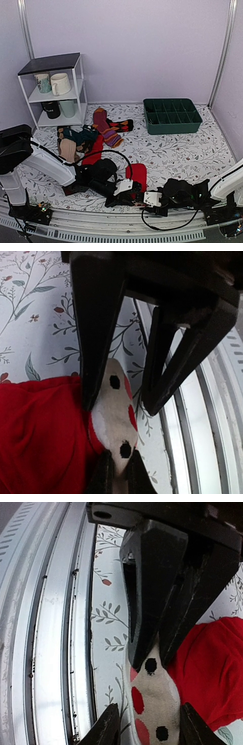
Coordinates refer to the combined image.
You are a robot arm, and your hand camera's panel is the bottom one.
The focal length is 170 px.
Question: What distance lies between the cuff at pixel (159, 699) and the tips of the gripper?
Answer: approx. 15 mm

